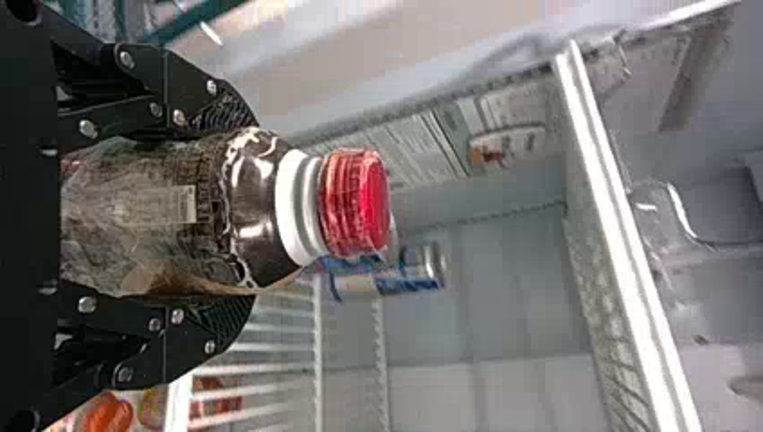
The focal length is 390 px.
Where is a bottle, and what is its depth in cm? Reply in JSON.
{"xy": [202, 216], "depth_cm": 12.6}
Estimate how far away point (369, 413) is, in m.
0.511
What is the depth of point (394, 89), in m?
0.291
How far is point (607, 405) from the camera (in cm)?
43.3
